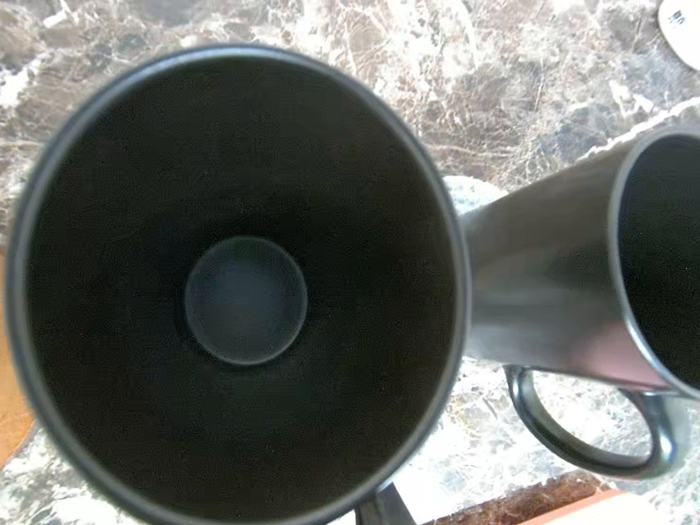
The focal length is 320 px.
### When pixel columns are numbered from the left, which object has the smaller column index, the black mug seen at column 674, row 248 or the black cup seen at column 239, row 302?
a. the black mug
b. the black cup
b. the black cup

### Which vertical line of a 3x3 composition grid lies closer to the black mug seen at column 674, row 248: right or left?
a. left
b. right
b. right

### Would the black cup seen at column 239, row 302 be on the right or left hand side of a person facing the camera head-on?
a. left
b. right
b. right

